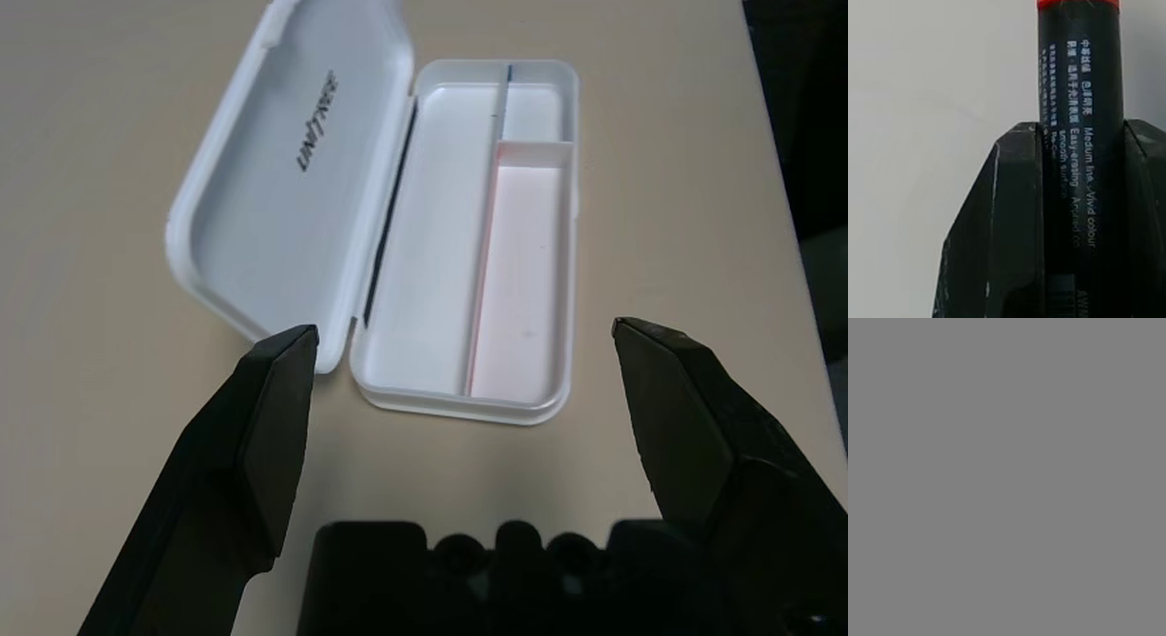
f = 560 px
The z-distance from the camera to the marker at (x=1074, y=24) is 11.0cm.
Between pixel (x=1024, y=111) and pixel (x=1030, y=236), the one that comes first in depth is pixel (x=1030, y=236).
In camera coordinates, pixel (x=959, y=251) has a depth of 8.6cm.
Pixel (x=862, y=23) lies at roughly 21.0cm from the camera.
